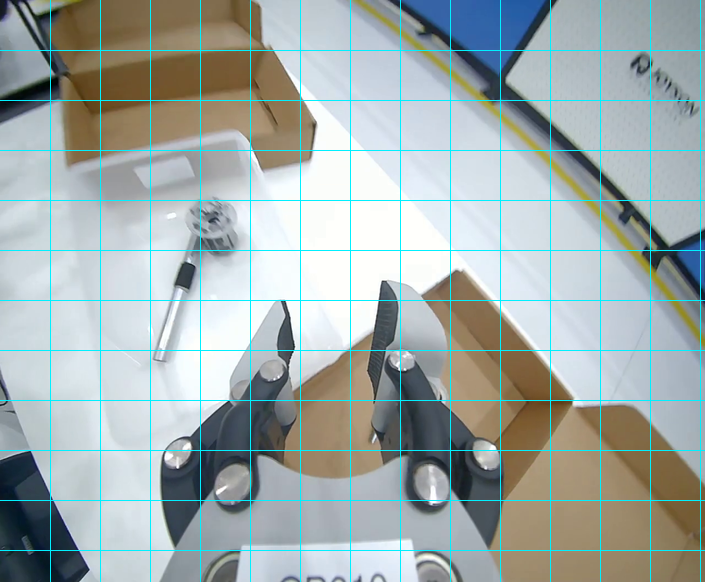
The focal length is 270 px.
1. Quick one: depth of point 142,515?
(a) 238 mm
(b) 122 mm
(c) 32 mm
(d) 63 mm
(a) 238 mm
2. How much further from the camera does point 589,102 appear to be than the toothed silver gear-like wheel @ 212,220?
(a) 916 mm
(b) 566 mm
(a) 916 mm
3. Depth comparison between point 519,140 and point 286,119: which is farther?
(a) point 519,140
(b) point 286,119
(a) point 519,140
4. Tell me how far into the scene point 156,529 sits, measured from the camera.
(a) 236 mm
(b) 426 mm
(a) 236 mm
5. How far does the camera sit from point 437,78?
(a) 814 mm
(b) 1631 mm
(b) 1631 mm
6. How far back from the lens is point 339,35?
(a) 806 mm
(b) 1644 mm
(b) 1644 mm
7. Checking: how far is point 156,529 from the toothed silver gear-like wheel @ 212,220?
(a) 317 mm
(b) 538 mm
(a) 317 mm
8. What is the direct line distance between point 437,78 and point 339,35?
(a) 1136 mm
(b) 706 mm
(b) 706 mm
